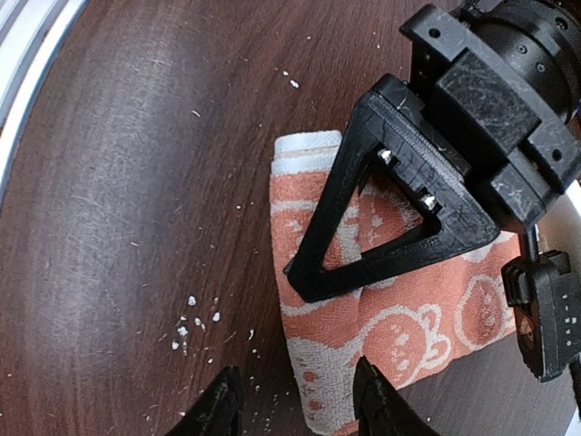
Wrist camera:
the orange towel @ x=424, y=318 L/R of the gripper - Right.
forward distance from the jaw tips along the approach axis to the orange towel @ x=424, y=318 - 2in.
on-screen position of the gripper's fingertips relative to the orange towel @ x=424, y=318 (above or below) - Below.
